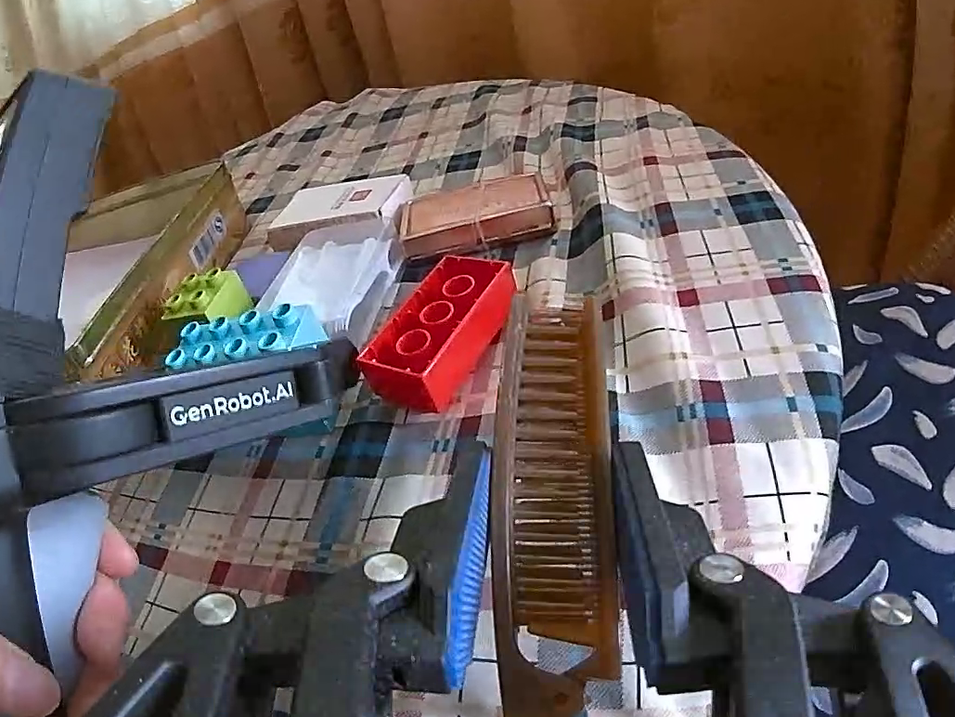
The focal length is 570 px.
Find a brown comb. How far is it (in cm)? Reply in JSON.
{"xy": [555, 480], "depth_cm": 11.0}
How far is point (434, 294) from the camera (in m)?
0.222
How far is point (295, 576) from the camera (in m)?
0.152
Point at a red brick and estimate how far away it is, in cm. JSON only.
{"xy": [439, 342], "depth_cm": 20.2}
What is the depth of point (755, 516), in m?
0.135
